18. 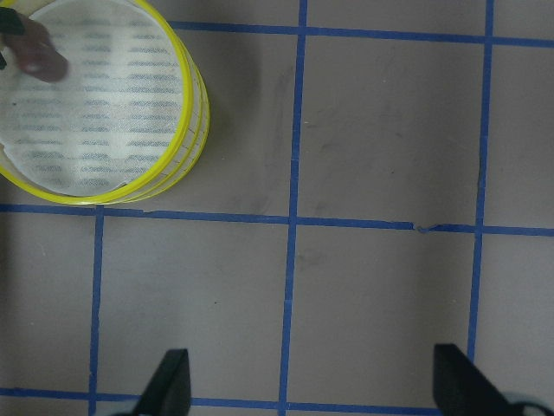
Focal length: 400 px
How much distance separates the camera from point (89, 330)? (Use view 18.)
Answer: ~20.0 in
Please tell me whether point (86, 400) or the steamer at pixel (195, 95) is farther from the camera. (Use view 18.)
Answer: Point (86, 400)
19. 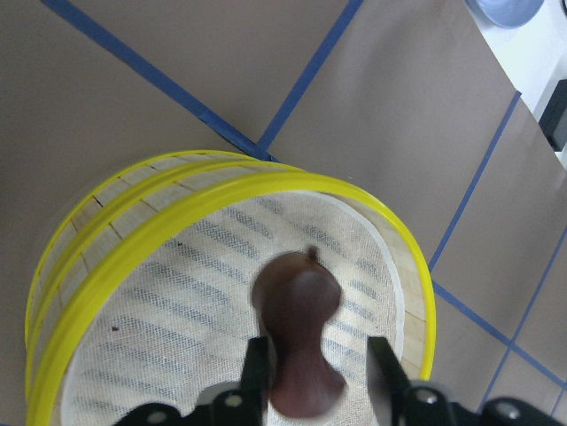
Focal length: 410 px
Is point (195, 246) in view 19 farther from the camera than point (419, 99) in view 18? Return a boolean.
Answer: False
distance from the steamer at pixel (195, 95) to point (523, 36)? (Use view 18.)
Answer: ~16.4 in
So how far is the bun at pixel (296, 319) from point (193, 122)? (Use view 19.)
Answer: ~6.7 in
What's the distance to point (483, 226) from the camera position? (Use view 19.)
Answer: ~18.6 in
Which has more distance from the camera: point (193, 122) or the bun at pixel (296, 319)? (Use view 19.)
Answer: Point (193, 122)
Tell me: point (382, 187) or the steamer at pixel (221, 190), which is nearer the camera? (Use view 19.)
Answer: The steamer at pixel (221, 190)
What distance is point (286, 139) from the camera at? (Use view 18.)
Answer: ~19.8 in
